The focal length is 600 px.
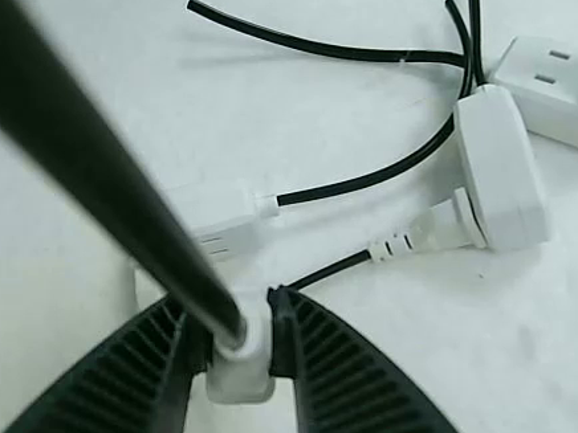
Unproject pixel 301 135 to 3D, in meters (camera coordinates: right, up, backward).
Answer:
(0.005, 0.034, -0.250)

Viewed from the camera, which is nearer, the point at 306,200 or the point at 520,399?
the point at 520,399

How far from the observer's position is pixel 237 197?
21.5 cm

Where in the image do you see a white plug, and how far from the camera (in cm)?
[240,360], 11.9 cm

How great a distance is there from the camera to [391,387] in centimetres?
9.8

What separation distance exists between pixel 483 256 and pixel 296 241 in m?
0.067

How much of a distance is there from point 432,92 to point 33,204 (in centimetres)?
17.7

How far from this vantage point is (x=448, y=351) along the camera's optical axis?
0.198 m

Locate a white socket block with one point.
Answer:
(501, 168)

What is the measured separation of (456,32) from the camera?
25.9 cm

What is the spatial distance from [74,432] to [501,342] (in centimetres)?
14.9

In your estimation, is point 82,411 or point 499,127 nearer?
point 82,411

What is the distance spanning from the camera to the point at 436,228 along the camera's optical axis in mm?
202

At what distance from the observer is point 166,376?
0.328 feet

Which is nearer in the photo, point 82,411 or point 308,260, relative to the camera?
point 82,411

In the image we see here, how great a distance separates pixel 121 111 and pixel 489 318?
182mm

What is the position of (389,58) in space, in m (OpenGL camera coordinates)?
(0.043, 0.067, -0.257)

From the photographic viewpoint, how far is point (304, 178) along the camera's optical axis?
0.240m

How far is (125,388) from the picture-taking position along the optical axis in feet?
0.312
